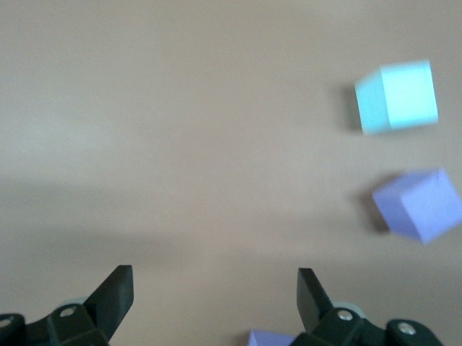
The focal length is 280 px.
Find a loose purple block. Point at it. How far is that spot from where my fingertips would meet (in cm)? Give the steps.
Where the fingertips would meet: pixel (215, 281), depth ~ 16.4 cm
Loose purple block: pixel (420, 204), depth ~ 30.5 cm
Forward = object depth - fingertip depth = 30.5 - 16.4 = 14.1 cm
Right of the fingertips ~ 21.6 cm
Down from the fingertips ~ -3.1 cm
Distance = sqrt(forward**2 + right**2 + down**2) = sqrt(14.1**2 + 21.6**2 + (-3.1)**2) = 26.0 cm
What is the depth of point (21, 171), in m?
0.330
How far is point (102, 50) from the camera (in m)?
0.339
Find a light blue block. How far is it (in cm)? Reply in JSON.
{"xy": [397, 96], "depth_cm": 30.4}
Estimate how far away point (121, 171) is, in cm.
33.9
